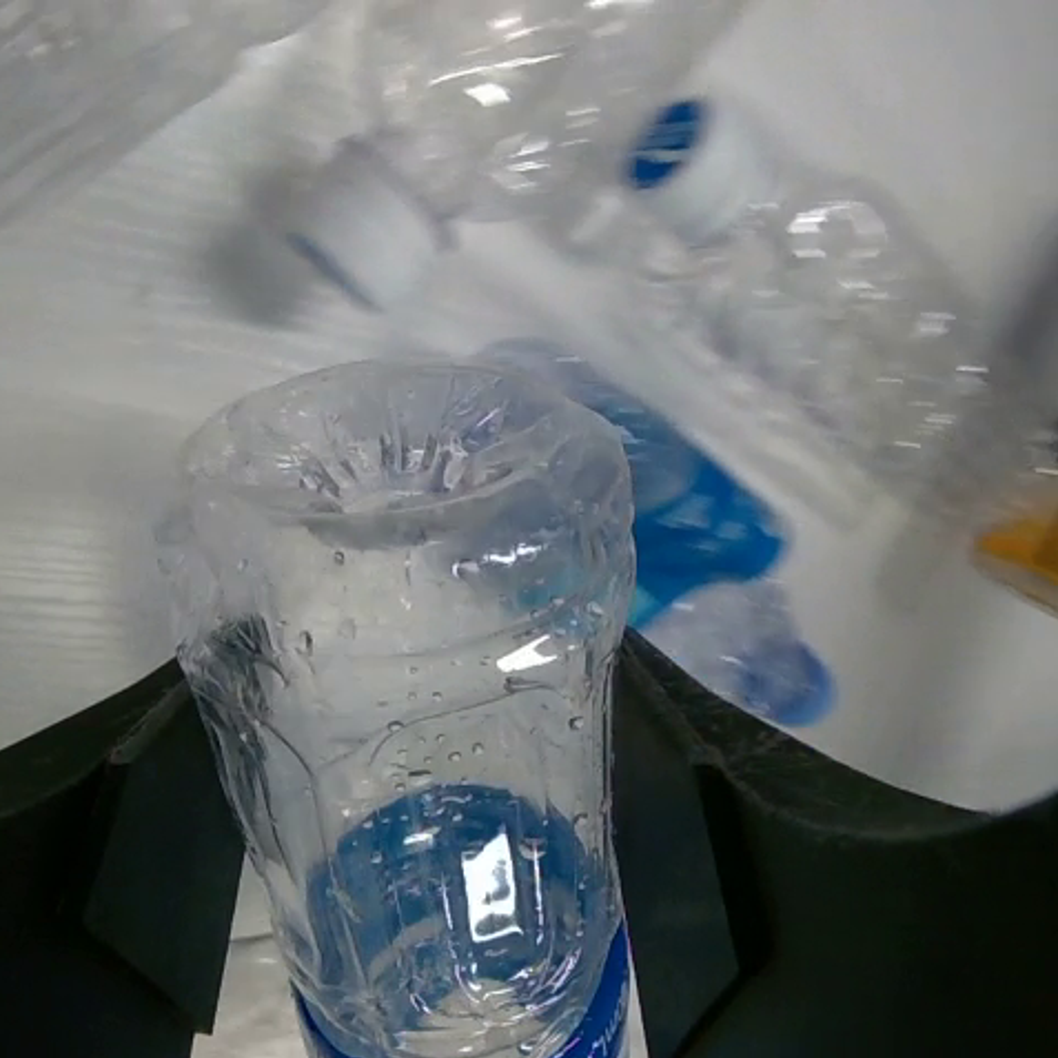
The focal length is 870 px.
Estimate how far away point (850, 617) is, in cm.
38.8
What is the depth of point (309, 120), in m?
0.202
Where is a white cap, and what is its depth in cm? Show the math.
Position in the image: (358, 222)
Opposite edges: (315, 184), (423, 272)
Apparent size = √((423 − 315)² + (272 − 184)²) = 139 px
Real size ≈ 2.8 cm
Depth = focal length × real size / apparent size = 870 × 2.8 / 139 = 17.5 cm
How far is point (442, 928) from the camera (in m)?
0.132
